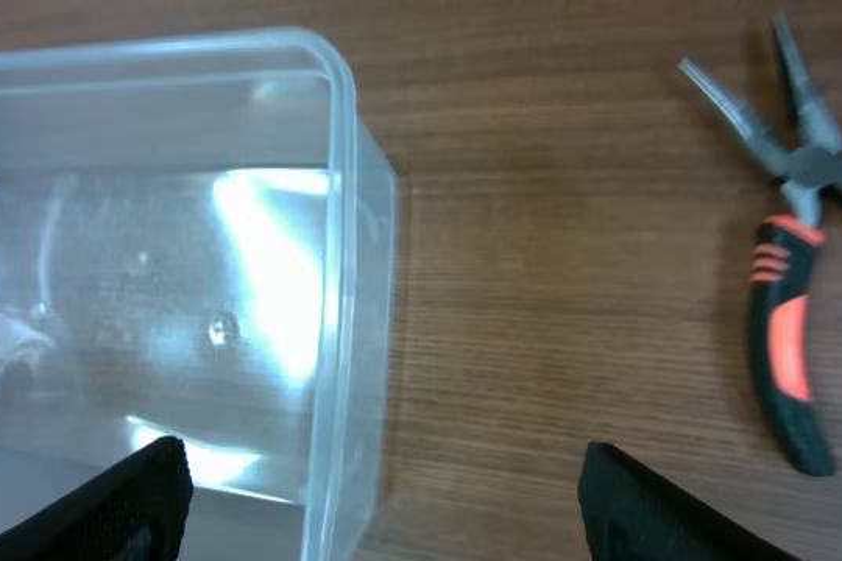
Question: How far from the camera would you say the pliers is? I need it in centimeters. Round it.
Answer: around 18 cm

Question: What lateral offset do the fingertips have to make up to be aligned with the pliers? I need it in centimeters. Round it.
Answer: right: 16 cm

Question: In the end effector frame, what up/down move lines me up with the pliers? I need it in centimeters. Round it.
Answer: up: 3 cm

